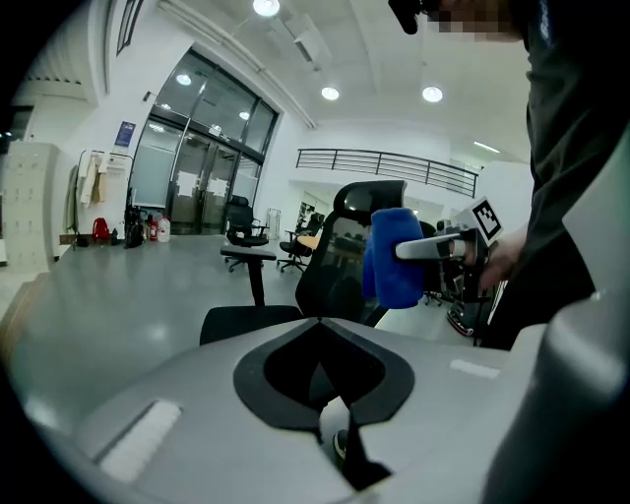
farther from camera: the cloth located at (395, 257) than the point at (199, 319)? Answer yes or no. no
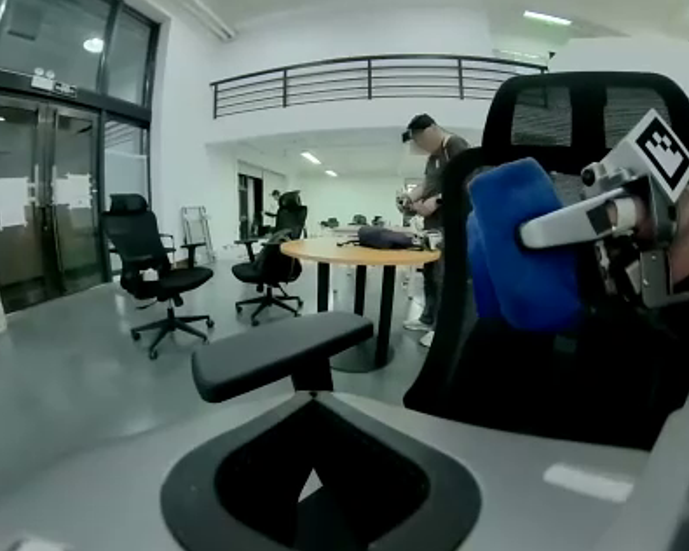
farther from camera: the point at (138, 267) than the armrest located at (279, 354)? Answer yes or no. yes
